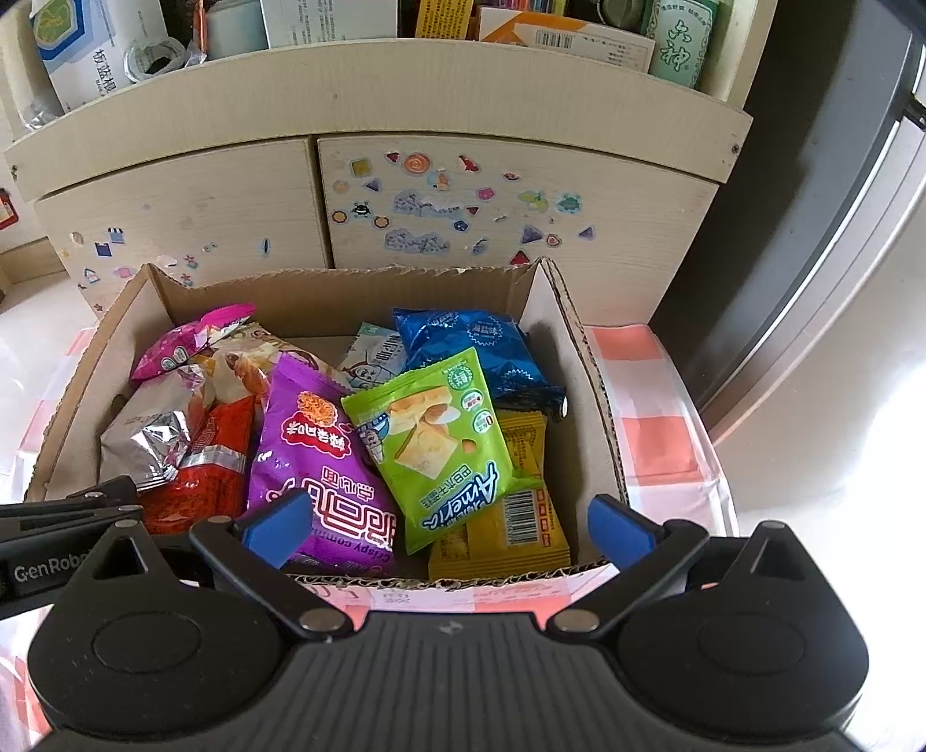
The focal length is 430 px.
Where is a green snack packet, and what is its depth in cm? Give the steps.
Pixel: (429, 429)
Edges: (381, 473), (497, 422)
Span in pixels = sqrt((497 - 381)**2 + (473 - 422)**2) = 127 px
Real span ~ 5.8 cm
Depth = focal length * real span / span in pixels = 430 * 5.8 / 127 = 19.6 cm
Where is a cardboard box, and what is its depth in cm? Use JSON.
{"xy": [577, 37], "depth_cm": 18.1}
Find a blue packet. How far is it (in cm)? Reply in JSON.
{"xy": [432, 335], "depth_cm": 24.6}
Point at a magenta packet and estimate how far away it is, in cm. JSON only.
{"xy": [310, 448], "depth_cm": 18.2}
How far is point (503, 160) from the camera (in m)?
0.228
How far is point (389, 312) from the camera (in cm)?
29.4
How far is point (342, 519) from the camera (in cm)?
17.1
